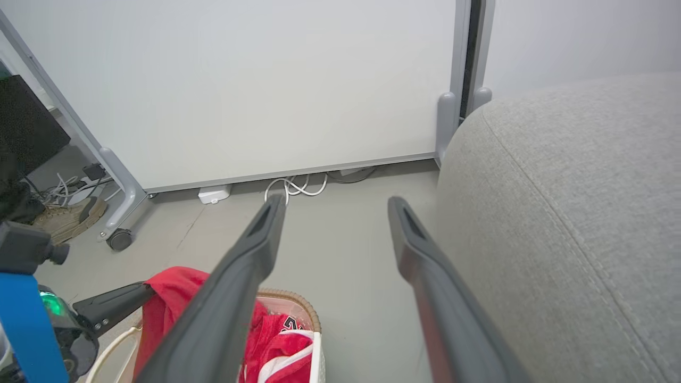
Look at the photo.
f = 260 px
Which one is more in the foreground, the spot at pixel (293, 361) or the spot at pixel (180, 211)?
The spot at pixel (293, 361)

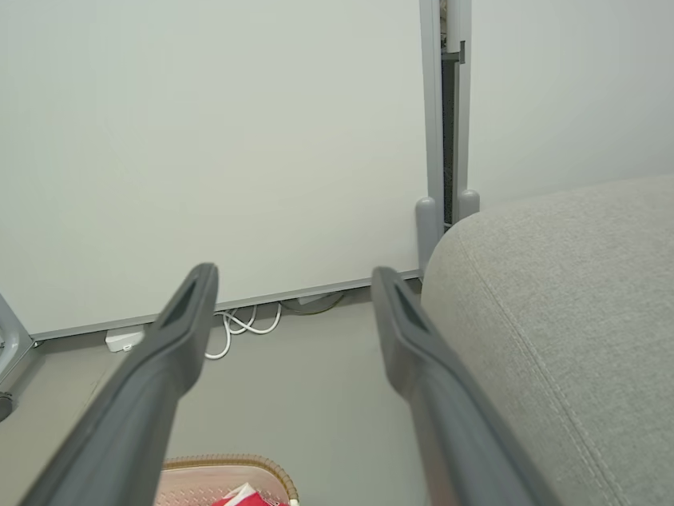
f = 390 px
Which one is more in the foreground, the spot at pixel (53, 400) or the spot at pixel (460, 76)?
The spot at pixel (460, 76)

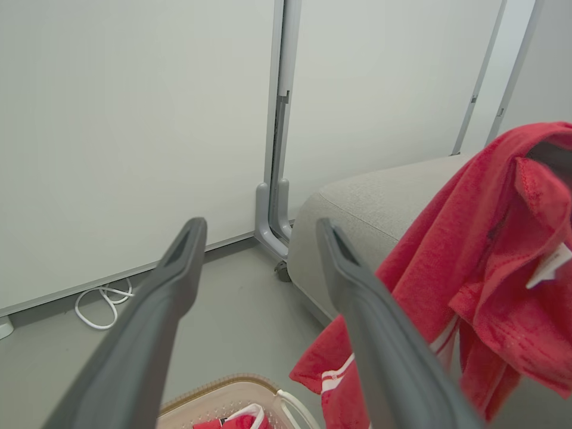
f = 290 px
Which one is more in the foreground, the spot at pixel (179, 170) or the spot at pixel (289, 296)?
The spot at pixel (179, 170)

